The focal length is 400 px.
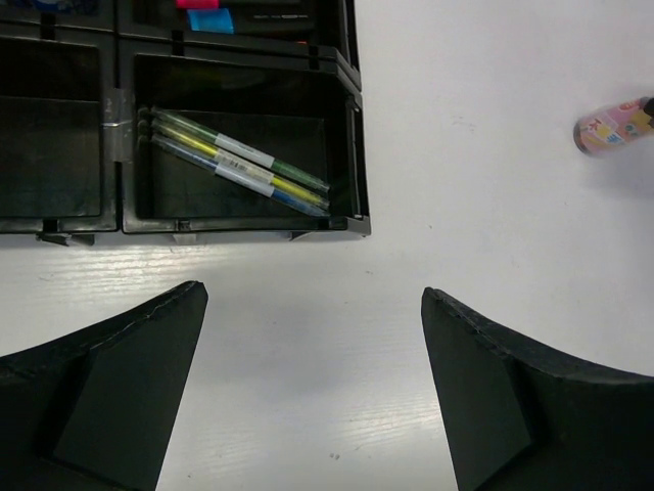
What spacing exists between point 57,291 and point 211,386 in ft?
0.43

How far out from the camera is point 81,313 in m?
0.29

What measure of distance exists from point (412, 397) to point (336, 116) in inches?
10.14

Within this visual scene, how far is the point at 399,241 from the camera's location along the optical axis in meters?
0.37

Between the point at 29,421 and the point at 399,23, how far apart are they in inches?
16.72

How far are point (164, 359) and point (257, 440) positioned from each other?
24.2 cm

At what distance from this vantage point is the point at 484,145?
409 millimetres

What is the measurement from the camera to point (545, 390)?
0.07m

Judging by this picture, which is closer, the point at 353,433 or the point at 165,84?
the point at 165,84

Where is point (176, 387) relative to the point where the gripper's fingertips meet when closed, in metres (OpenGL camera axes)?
(-0.041, -0.027, 0.024)

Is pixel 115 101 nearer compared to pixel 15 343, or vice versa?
pixel 115 101

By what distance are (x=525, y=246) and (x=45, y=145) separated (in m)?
0.44

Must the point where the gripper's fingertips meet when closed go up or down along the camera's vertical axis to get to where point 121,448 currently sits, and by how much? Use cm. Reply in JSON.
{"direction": "down", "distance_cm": 3.0}

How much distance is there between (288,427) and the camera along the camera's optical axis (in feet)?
1.09

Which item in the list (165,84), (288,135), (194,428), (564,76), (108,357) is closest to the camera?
(108,357)

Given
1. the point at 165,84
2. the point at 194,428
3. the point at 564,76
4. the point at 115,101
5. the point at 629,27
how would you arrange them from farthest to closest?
the point at 629,27, the point at 564,76, the point at 194,428, the point at 165,84, the point at 115,101

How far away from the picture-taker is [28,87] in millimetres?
274

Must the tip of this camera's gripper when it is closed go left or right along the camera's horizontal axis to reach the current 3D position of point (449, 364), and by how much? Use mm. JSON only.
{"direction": "right", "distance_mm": 41}

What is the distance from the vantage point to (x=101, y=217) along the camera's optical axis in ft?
0.75

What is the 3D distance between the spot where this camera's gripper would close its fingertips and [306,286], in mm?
194

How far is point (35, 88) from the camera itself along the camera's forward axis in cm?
27.7

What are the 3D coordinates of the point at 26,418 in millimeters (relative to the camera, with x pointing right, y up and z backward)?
(-48, -27, -63)

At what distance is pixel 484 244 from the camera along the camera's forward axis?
401mm

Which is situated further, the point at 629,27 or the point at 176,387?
the point at 629,27

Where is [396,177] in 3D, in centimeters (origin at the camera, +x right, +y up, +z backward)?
(6.5, 6.7, -37.6)

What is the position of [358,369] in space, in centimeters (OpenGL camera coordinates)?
(2.7, -10.6, -35.2)

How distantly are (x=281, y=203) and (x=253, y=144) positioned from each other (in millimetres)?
54
